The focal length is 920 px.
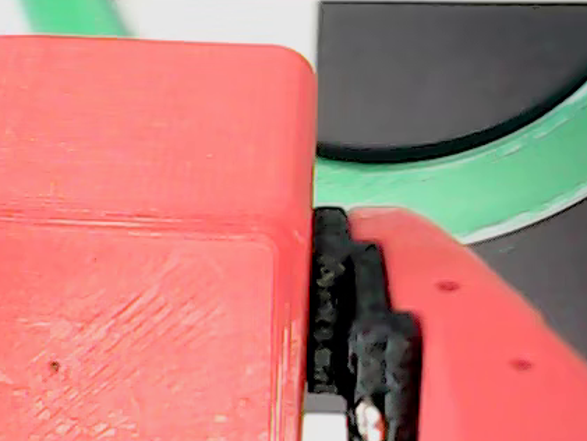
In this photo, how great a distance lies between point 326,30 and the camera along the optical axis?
135mm

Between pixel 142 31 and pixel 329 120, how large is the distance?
0.031 m

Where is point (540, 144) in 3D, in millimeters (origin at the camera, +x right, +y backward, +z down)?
(38, -141, -12)

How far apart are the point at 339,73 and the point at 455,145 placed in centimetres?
2.1

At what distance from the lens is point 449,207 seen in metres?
0.144

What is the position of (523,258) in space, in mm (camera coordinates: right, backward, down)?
(37, -148, 6)

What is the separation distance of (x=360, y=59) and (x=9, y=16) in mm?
54

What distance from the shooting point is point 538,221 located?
14.5 centimetres

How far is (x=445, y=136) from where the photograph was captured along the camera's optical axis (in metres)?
0.141

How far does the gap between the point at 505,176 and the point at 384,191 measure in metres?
0.019

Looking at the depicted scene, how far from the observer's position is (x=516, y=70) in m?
0.137

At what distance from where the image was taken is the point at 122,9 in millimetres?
136

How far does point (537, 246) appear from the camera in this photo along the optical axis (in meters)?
0.147

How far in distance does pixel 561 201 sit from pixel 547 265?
0.011 m

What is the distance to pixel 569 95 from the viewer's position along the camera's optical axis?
0.138 m

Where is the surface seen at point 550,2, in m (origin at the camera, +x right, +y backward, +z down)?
(0.038, -0.133, -0.032)

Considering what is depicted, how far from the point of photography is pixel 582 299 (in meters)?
0.150
